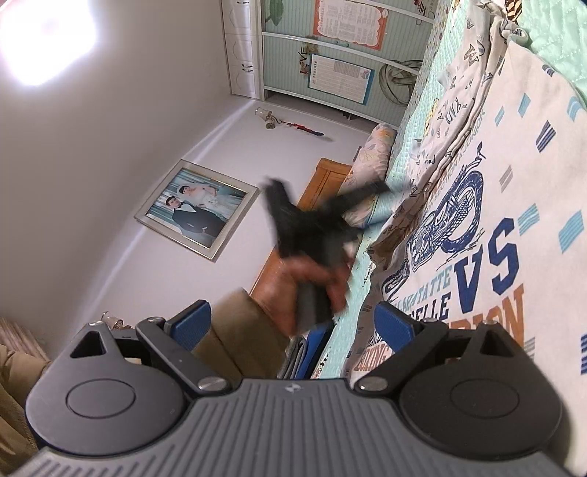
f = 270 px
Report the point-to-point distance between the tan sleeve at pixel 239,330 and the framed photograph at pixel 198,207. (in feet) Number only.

7.0

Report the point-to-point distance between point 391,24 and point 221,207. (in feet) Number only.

7.1

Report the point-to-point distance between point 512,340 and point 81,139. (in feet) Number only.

7.3

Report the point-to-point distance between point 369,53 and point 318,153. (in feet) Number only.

3.7

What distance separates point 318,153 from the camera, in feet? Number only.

8.4

